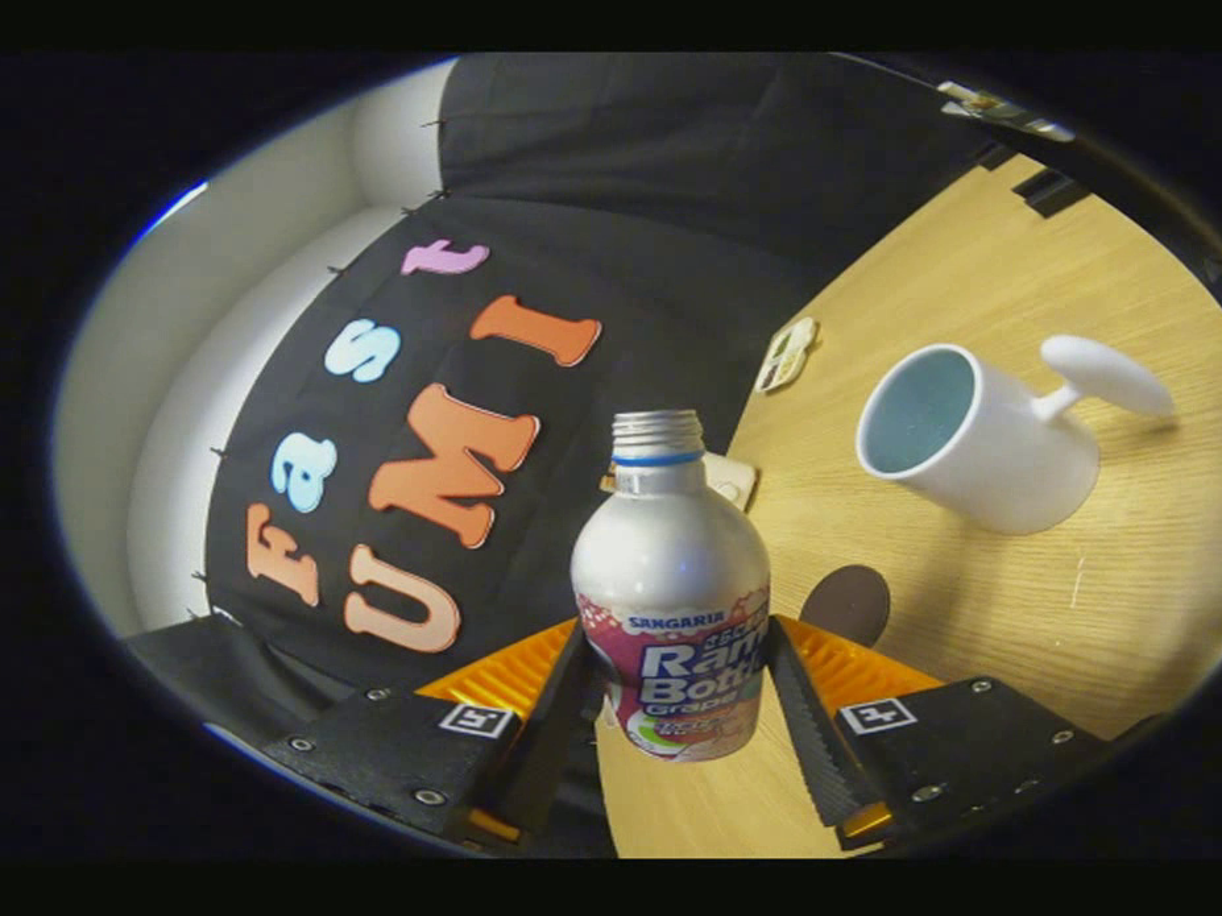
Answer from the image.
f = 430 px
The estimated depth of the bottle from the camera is 10.3 cm.
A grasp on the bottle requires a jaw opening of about 5.4 cm.
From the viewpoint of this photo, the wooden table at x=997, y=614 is 13.7 cm away.
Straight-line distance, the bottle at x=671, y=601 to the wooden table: 15.2 cm.
